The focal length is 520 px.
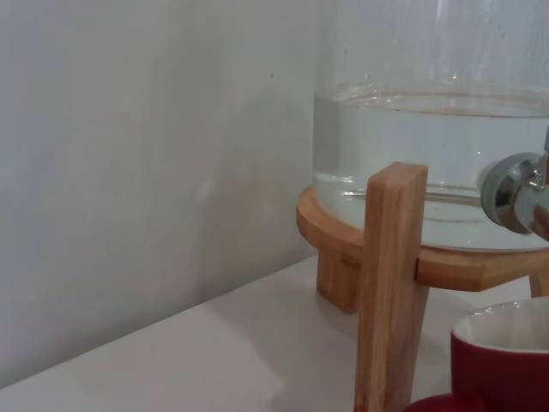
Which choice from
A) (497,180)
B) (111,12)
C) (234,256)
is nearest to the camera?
(497,180)

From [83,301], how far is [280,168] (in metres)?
0.177

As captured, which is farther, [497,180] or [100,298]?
[100,298]

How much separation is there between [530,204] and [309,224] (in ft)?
0.337

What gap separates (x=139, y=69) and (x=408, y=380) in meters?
0.228

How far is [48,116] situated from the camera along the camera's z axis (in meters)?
0.287

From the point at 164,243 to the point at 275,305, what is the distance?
3.66 inches

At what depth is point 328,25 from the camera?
1.344 feet

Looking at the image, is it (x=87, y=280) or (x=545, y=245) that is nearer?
(x=545, y=245)

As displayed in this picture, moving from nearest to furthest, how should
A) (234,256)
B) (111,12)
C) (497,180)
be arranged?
(497,180)
(111,12)
(234,256)

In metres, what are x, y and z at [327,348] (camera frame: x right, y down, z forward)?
(0.037, 0.089, 0.333)

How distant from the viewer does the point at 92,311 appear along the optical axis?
0.336 metres

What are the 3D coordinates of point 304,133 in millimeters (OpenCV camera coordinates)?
(30, -61, 425)

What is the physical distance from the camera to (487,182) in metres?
0.217

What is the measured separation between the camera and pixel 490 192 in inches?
8.45

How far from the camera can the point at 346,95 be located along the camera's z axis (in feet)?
0.835

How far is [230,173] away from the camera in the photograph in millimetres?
383

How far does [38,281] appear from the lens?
30.8 centimetres

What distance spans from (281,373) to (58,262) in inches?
5.82

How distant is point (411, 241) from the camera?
0.213 m

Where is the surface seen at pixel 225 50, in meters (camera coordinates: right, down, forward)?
(-0.029, -0.106, 0.351)

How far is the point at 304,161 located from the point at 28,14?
0.232 metres
